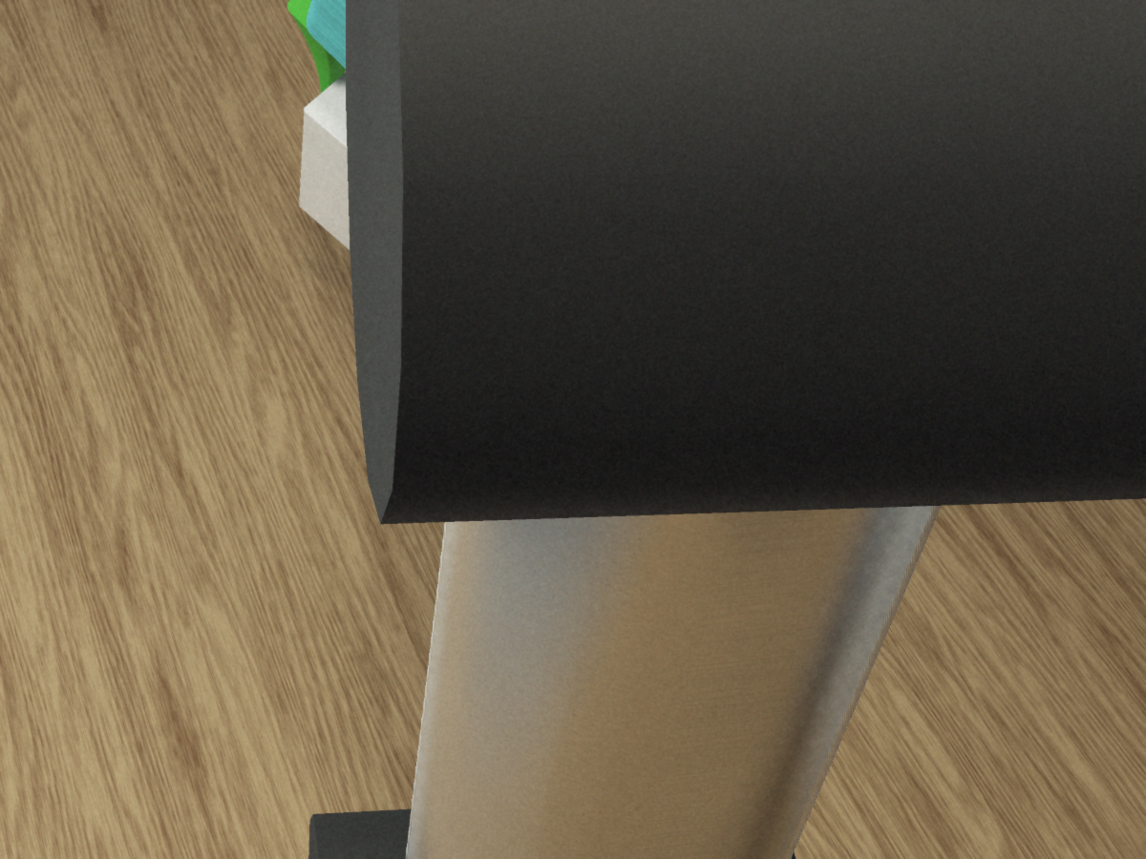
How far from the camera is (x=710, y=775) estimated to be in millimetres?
396

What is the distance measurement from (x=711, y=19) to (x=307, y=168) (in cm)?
75.8

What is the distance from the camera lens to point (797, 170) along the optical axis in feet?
0.887

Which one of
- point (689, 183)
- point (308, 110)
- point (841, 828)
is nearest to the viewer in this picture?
point (689, 183)

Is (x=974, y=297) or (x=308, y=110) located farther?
(x=308, y=110)

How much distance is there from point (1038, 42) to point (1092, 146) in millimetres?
14

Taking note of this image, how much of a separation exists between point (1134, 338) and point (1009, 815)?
0.608 m

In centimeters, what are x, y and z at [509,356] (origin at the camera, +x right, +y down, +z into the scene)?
(-0.7, -0.9, 27.5)

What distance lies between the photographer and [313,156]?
3.279 feet

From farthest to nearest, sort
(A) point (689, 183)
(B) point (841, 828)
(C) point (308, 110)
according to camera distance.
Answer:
(C) point (308, 110)
(B) point (841, 828)
(A) point (689, 183)

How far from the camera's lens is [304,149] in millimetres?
1002

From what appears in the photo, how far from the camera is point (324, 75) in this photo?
38.44 inches

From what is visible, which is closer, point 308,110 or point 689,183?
point 689,183

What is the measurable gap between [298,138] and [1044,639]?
0.484m

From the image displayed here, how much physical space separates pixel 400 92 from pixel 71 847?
23.98 inches

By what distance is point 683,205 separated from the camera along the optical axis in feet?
0.886

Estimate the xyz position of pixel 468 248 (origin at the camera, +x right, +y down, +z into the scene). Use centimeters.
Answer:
(-1.2, -2.1, 26.8)

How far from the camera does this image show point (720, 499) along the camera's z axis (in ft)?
1.024

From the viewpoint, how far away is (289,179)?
1.176m

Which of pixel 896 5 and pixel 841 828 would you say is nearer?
pixel 896 5

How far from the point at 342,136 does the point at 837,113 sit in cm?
71.6

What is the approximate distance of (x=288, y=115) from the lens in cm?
122.6

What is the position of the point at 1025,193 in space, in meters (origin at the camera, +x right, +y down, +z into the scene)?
(0.053, -0.028, 0.276)
